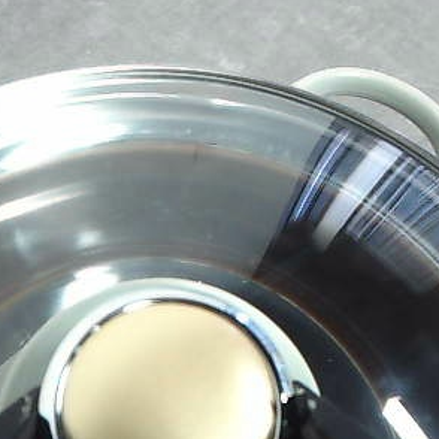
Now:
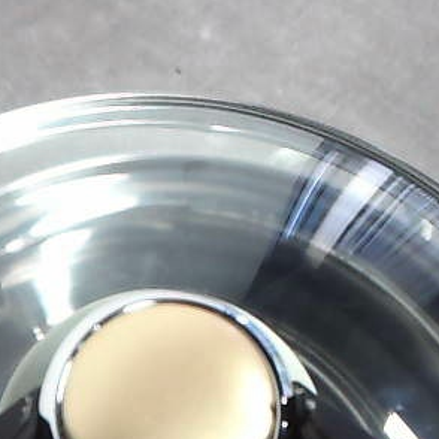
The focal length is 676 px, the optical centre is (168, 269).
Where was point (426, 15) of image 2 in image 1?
out of view
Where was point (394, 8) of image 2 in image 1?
out of view
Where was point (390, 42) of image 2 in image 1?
out of view
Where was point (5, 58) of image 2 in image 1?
out of view
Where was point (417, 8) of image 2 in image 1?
out of view
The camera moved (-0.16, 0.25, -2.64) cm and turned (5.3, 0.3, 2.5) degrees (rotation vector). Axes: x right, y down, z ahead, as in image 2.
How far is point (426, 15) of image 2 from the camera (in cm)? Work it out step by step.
Same point in image 1: out of view, so can't triangulate
Depth by eye ≈ 48.8 cm
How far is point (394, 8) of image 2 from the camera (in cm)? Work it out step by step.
Same point in image 1: out of view, so can't triangulate
Depth by eye ≈ 49.1 cm
